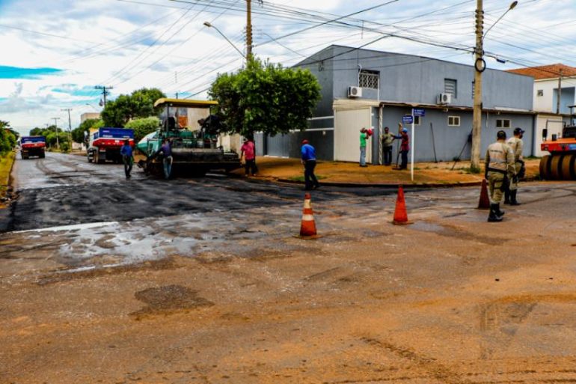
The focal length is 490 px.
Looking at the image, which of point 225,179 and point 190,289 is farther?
point 225,179

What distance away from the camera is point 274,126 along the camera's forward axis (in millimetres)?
23828

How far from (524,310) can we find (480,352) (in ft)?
4.03

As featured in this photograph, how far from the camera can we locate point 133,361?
11.9 feet

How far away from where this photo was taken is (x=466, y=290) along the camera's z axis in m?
5.25

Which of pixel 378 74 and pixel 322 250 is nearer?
pixel 322 250

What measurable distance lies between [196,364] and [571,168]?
18.3 m

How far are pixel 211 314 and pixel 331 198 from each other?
958 cm

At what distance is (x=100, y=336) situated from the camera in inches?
162

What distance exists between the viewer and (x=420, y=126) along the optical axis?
26.2m

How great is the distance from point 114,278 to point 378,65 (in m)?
25.5

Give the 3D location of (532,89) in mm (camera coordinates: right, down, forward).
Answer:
(19167, -8042, 38312)

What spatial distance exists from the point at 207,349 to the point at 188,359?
0.72 feet

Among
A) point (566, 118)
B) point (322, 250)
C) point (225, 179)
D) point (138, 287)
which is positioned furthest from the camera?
point (566, 118)

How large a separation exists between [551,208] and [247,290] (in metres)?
8.63

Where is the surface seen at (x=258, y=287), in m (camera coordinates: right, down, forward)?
(-0.33, 1.07, 5.43)

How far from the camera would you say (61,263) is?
6.67m

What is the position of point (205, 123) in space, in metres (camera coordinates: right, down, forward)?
(-3.57, -2.97, 21.06)

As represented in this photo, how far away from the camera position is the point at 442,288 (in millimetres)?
5340

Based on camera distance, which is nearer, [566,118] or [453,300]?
[453,300]

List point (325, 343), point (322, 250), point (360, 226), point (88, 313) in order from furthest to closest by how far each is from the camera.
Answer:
point (360, 226) → point (322, 250) → point (88, 313) → point (325, 343)

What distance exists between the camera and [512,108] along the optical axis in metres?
36.7

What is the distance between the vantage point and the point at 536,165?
80.9 feet
